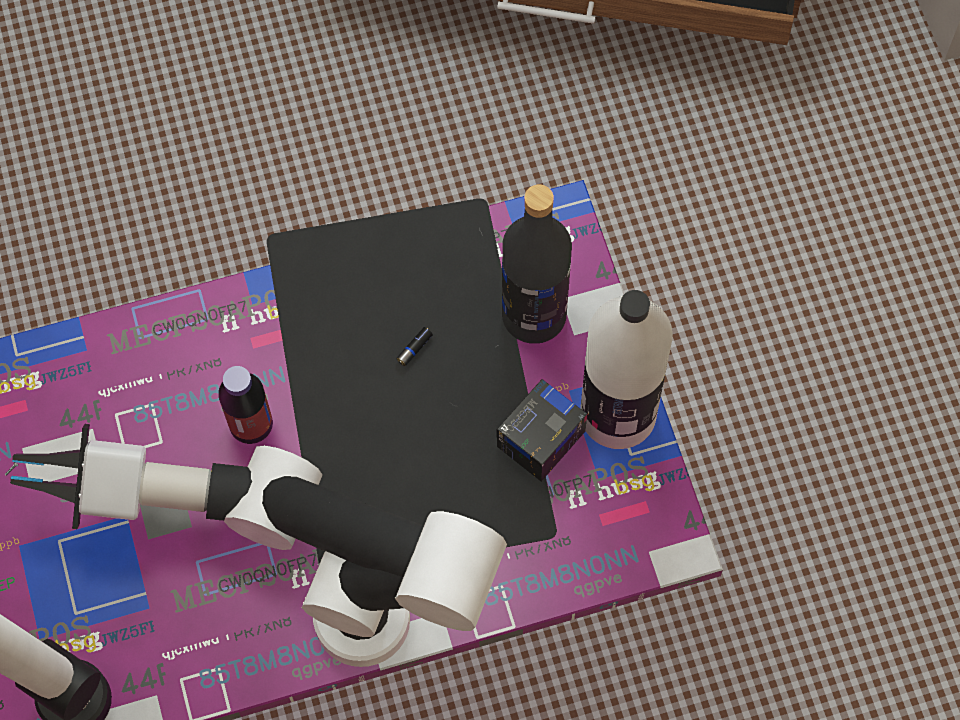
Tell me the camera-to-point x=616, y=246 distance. around 323 cm
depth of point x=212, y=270 around 322 cm
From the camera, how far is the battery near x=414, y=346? around 235 cm
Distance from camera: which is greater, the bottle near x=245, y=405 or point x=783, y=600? point x=783, y=600
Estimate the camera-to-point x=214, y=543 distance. around 228 cm
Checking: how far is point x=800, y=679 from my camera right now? around 296 cm
